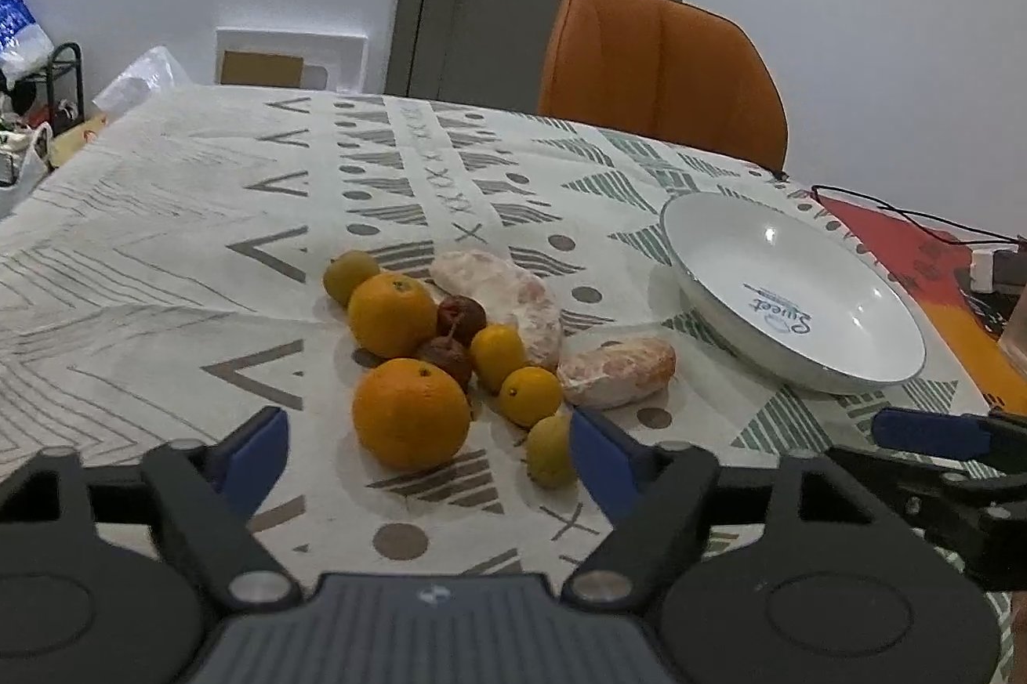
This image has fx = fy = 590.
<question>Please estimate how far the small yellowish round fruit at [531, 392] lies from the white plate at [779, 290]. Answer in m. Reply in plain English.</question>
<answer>The white plate at [779, 290] lies at a distance from the small yellowish round fruit at [531, 392] of about 0.252 meters.</answer>
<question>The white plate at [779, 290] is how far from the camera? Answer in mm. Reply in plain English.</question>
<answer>From where the picture was taken, the white plate at [779, 290] is about 365 millimeters away.</answer>
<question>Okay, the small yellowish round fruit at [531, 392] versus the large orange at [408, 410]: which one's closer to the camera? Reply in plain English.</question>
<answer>In the depth comparison of the small yellowish round fruit at [531, 392] and the large orange at [408, 410], the closer one is the large orange.</answer>
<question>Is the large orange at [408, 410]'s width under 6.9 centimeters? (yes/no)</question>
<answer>yes</answer>
